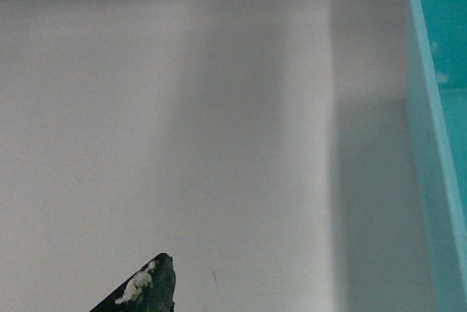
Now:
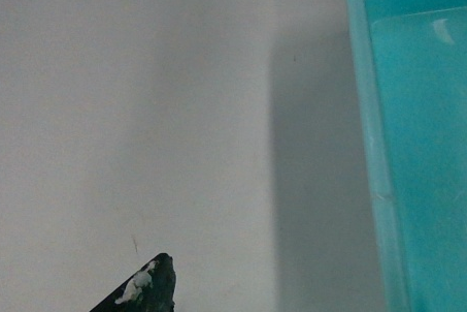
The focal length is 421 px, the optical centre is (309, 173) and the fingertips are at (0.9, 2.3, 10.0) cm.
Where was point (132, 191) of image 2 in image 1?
[211, 230]
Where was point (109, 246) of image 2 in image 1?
[192, 277]
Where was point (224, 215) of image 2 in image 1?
[291, 253]
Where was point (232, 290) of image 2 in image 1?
out of view
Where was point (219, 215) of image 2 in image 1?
[287, 253]
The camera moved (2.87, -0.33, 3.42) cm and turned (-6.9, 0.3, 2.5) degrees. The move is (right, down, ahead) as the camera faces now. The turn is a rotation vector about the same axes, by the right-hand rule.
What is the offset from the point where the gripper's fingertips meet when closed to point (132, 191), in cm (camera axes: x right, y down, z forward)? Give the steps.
Same point in image 1: (211, 230)
Lens distortion: small
With the camera's turn undone = (211, 230) rotated by (6.9, -0.3, -2.5) degrees = (211, 183)
Shift in x = 211 - 132 = 79 px
Pixels from centre = 211 - 309 = -98 px
Depth = (focal length * move right - pixels from centre * move ahead) / shift = (421 * 2.87 - (-98) * 3.42) / 79 = (1208.27 - (-335.16)) / 79 = 1543.43 / 79 = 19.5 cm
Right of the camera = (x - centre x) * depth / focal length = (132 - 309) * 19.5 / 421 = -8.2 cm
Down from the camera = (y - centre y) * depth / focal length = (191 - 173) * 19.5 / 421 = 0.8 cm
From the fingertips = (right, down, depth) - fingertips = (-8.2, 0.8, 19.5) - (0.9, 2.3, 10.0) = (-9.1, -1.5, 9.5) cm
Between the fingers? no
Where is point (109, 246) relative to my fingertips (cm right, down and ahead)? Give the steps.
Same point in image 1: (192, 277)
Lens distortion: small
With the camera's turn undone = (192, 277) rotated by (6.9, -0.3, -2.5) degrees = (196, 230)
Shift in x = 196 - 109 = 87 px
Pixels from centre = 196 - 309 = -113 px
Depth = (focal length * move right - pixels from centre * move ahead) / shift = (421 * 2.87 - (-113) * 3.42) / 87 = (1208.27 - (-386.46)) / 87 = 1594.73 / 87 = 18.3 cm
Right of the camera = (x - centre x) * depth / focal length = (109 - 309) * 18.3 / 421 = -8.7 cm
Down from the camera = (y - centre y) * depth / focal length = (246 - 173) * 18.3 / 421 = 3.2 cm
From the fingertips = (right, down, depth) - fingertips = (-8.7, 3.2, 18.3) - (0.9, 2.3, 10.0) = (-9.6, 0.9, 8.3) cm
Between the fingers? no
